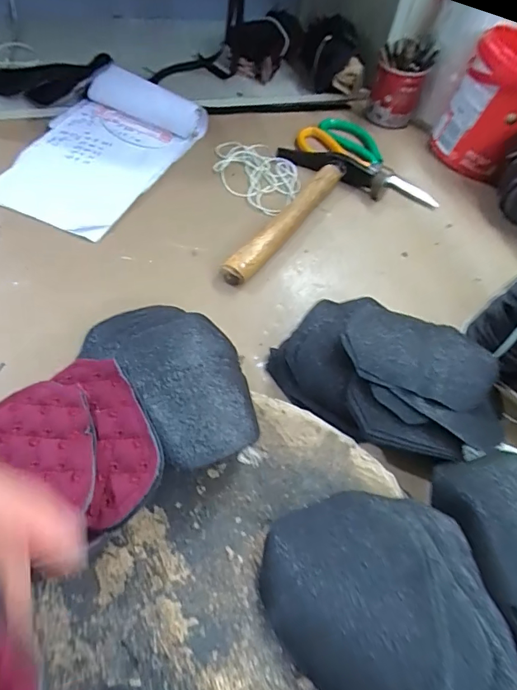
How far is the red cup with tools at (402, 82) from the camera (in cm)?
56.8
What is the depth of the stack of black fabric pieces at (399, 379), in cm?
32.4
